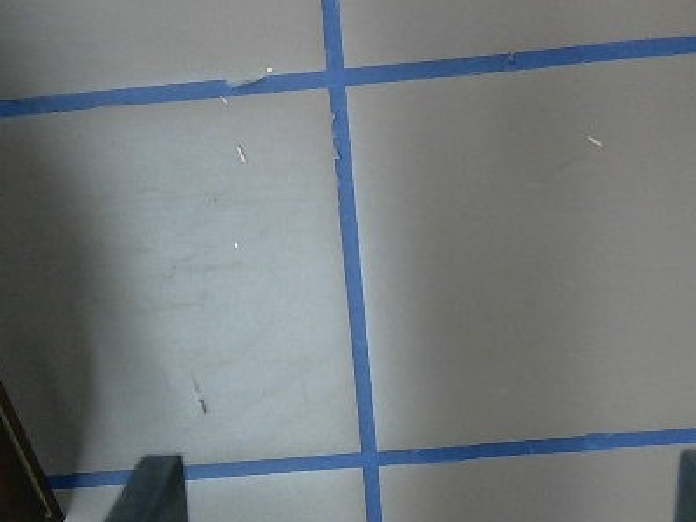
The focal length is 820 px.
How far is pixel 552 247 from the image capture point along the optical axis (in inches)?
18.85

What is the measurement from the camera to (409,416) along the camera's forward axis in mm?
504

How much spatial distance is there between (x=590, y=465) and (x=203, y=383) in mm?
247

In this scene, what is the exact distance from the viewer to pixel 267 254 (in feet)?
1.60

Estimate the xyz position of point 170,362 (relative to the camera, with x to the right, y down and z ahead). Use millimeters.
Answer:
(-110, 62, 506)

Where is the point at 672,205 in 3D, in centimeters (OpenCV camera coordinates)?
(18.8, -3.2, 47.0)

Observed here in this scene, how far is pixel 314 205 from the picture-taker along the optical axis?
0.48 metres

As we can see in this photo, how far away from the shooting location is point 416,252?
48.4 cm

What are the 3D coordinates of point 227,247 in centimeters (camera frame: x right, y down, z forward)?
(-7.2, -0.8, 49.0)

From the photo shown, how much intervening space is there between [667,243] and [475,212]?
0.375 ft

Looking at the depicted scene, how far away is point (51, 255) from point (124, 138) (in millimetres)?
85

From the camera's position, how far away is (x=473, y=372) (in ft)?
1.63

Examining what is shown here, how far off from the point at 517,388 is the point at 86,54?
12.63 inches

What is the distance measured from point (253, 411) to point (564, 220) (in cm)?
22.2

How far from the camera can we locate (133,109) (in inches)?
18.79

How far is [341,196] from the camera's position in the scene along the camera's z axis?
0.48 m

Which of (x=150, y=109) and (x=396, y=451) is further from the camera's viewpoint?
(x=396, y=451)

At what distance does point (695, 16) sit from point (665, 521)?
1.004ft

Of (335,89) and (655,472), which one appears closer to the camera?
(335,89)

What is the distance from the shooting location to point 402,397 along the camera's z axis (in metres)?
0.50

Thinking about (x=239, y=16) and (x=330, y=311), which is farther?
(x=330, y=311)
